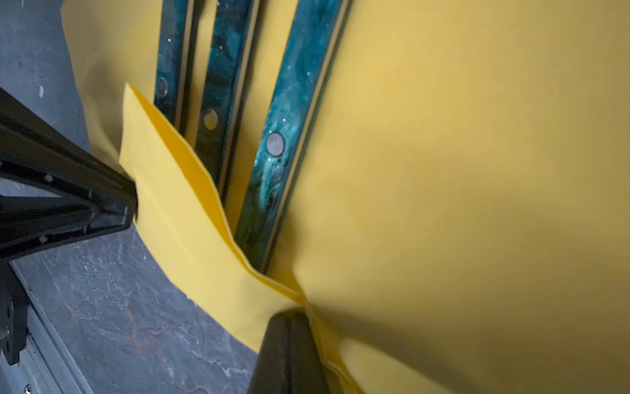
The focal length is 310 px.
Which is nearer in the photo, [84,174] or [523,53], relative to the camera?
[523,53]

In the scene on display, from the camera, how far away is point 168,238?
0.115 m

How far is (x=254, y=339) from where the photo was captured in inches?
4.24

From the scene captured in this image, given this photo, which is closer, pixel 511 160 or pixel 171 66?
pixel 511 160

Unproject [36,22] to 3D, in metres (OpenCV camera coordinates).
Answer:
(-0.176, -0.103, 0.173)

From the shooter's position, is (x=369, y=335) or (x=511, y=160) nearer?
(x=511, y=160)

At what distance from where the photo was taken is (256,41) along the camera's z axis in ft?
0.291

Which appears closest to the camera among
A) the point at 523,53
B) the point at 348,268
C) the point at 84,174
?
the point at 523,53

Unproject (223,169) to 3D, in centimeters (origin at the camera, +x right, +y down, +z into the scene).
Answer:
(-3.0, -0.9, 10.0)

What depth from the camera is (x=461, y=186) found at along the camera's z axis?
0.235ft

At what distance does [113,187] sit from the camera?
0.397ft

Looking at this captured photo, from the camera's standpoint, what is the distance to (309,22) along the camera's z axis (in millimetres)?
73

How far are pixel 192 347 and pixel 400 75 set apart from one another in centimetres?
12.9

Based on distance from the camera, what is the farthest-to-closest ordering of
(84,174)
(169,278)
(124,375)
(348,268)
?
(124,375), (169,278), (84,174), (348,268)

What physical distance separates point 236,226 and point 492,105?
79mm

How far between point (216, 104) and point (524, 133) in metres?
0.079

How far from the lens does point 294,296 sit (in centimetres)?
9.5

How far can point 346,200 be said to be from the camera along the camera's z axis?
8.5 cm

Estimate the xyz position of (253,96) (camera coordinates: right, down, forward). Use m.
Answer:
(-0.019, -0.029, 0.093)

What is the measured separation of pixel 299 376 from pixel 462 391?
1.52 inches

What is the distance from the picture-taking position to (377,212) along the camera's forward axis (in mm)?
82

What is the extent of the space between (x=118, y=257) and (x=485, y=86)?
17.4 centimetres

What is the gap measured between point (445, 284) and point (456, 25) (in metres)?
0.054
